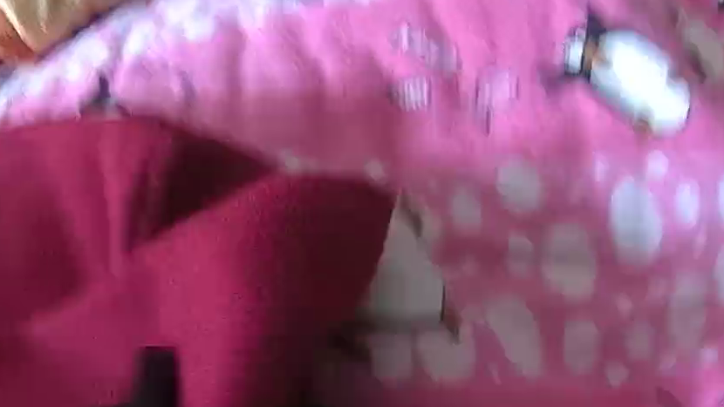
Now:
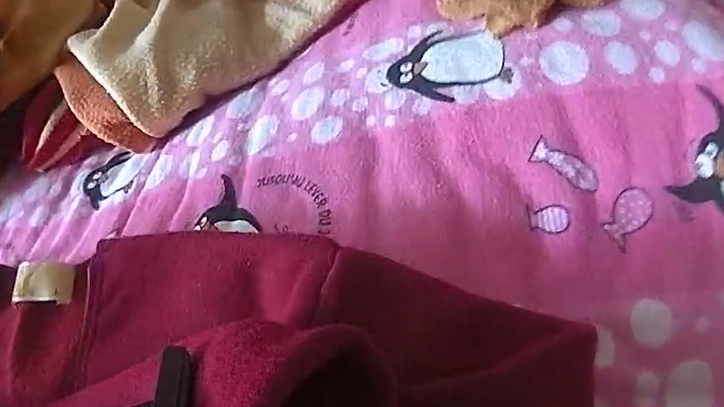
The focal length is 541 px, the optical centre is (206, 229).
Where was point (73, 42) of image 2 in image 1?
out of view
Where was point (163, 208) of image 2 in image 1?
[39, 107]
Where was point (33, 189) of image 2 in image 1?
out of view
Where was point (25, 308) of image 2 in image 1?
out of view
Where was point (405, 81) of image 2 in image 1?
out of view
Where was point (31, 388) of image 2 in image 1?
out of view
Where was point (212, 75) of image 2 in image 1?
out of view
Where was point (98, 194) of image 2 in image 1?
out of view
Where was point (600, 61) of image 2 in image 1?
out of view
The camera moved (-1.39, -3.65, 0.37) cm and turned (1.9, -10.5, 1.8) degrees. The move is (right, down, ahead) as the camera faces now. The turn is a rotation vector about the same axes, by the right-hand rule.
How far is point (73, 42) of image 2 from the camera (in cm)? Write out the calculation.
In image 1: out of view, so can't triangulate
Depth ≈ 30.2 cm
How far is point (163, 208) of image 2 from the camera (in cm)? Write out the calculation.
In image 1: (39, 107)
Lens distortion: too large to triangulate
Depth ≈ 24.3 cm
